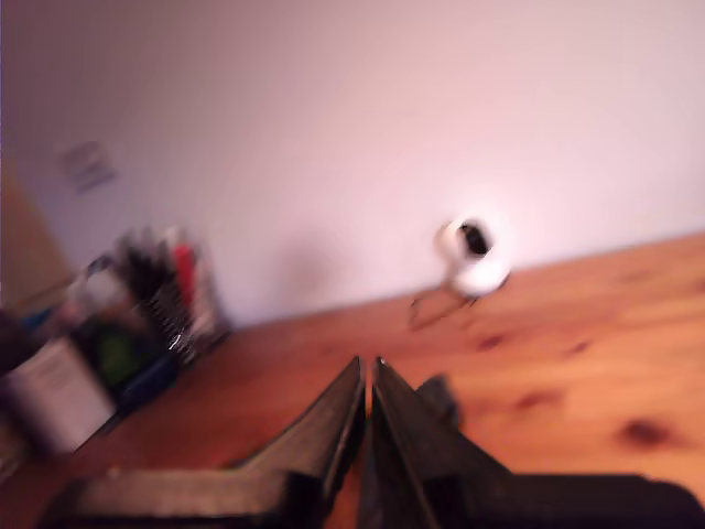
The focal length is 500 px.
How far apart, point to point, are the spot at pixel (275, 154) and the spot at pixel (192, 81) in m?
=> 0.189
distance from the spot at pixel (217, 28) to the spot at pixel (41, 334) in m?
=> 0.593
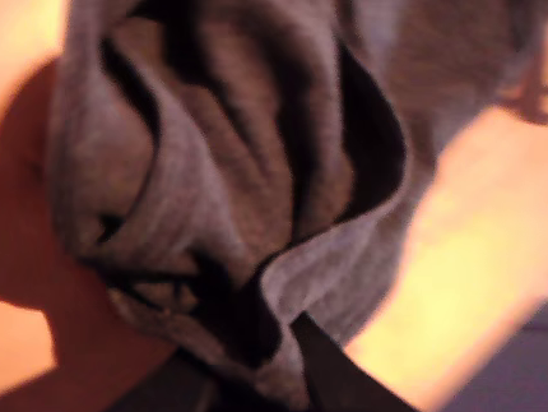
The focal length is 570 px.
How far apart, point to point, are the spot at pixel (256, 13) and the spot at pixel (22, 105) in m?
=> 0.075
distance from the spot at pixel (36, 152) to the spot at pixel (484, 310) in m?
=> 0.164
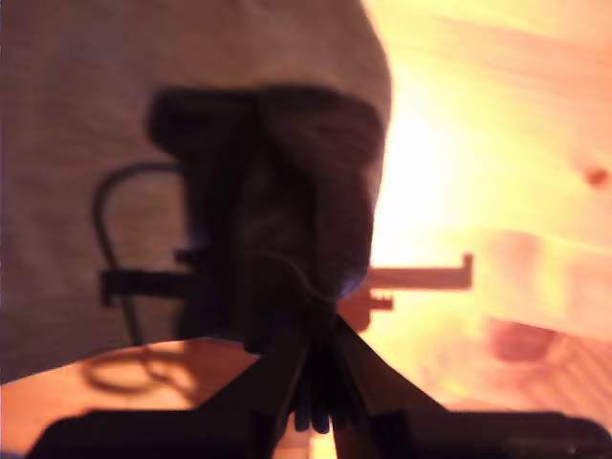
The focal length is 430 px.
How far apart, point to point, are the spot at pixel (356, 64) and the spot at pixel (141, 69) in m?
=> 0.105
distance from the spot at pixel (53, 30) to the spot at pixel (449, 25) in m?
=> 0.191
